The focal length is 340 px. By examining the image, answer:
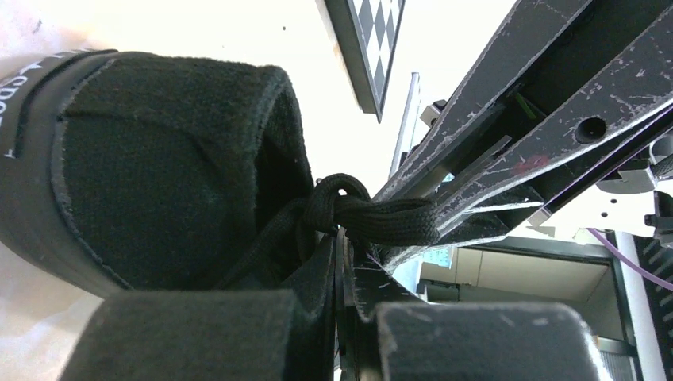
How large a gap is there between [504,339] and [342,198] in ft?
0.279

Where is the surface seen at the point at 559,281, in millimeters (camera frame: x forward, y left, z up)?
(4377, -2795, -1170)

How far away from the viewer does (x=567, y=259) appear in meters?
4.276

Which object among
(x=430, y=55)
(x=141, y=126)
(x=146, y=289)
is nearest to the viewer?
(x=141, y=126)

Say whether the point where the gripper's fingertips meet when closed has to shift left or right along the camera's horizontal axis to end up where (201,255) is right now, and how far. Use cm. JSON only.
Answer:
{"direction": "left", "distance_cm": 3.8}

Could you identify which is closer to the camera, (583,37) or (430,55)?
(583,37)

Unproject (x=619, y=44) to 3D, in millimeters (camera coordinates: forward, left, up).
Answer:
(112, -91, 48)

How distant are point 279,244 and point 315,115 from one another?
173 mm

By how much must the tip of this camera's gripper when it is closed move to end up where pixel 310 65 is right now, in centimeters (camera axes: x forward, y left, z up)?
(10.0, 2.3, 11.0)

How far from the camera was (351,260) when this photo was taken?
108 mm

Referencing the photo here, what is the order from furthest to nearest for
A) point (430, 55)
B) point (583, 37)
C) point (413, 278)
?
point (413, 278)
point (430, 55)
point (583, 37)

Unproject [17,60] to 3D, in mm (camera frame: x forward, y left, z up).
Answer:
(87, 83, 33)

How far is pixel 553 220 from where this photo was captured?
44.2cm

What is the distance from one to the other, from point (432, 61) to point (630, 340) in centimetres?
426.6

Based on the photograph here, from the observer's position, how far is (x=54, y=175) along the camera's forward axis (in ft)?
0.229

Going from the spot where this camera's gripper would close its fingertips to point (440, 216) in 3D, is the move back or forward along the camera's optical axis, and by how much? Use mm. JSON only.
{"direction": "back", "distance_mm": 37}

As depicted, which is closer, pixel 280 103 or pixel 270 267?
pixel 280 103

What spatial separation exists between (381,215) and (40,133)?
0.284 feet

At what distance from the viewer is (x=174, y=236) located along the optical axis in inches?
3.27

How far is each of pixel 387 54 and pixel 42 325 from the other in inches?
14.41

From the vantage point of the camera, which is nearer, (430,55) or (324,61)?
(324,61)

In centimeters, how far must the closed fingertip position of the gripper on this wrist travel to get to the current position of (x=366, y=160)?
26.9

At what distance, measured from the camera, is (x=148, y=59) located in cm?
7.2

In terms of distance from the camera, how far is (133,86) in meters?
0.067

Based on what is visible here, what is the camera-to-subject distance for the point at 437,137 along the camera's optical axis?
0.120 metres

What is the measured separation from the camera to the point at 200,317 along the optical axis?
0.109 feet

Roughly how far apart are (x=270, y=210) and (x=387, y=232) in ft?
0.122
